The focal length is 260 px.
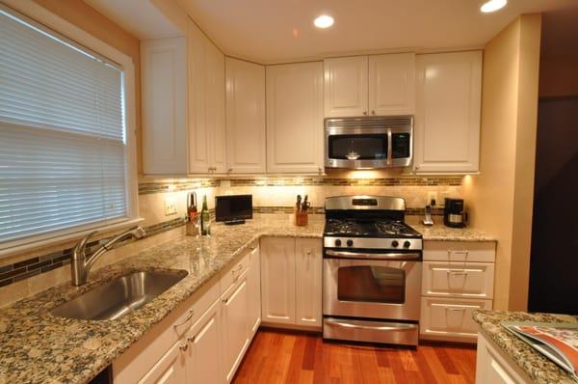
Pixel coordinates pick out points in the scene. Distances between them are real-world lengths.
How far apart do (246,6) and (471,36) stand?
1.72m

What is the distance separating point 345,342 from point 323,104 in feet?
6.81

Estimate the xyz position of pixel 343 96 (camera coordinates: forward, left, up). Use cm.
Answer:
(235, -49, 86)

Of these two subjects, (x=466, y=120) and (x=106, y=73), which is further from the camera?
(x=466, y=120)

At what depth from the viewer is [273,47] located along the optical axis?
220 centimetres

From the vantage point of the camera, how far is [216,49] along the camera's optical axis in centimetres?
214

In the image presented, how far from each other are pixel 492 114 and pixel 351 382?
2.25 meters

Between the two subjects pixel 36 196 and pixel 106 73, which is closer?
pixel 36 196

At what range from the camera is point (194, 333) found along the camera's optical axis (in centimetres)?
122

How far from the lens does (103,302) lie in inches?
50.6

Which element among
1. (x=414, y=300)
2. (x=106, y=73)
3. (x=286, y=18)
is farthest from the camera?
(x=414, y=300)

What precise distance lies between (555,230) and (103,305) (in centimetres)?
333

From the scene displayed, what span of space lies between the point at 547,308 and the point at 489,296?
2.53 feet

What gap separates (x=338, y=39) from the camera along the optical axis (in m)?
2.06

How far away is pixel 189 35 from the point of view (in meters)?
1.72

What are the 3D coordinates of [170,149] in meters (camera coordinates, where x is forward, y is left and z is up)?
(1.73, 0.78, 0.28)

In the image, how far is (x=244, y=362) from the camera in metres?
1.99

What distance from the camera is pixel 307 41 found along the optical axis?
6.90 feet

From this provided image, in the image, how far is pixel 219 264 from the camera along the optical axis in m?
1.45

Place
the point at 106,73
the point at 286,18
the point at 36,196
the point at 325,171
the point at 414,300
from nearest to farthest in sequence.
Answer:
the point at 36,196
the point at 106,73
the point at 286,18
the point at 414,300
the point at 325,171

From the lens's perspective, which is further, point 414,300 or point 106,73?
point 414,300

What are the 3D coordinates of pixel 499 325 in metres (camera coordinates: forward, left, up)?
(0.83, -0.67, -0.42)

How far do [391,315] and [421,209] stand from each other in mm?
1083
